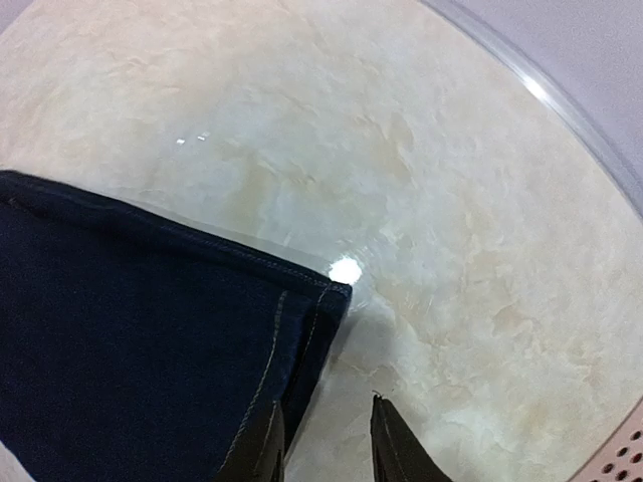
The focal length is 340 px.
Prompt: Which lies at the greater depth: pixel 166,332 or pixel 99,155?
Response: pixel 99,155

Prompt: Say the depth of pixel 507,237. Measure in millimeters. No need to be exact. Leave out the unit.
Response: 193

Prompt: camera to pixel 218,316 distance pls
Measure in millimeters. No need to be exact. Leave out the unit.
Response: 191

